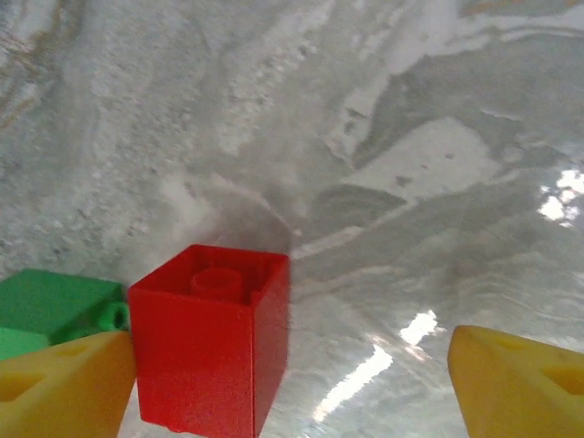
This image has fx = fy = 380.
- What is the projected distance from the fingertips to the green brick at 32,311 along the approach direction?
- 1.5 centimeters
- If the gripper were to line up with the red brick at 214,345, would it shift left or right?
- left
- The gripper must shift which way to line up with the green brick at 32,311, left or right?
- left
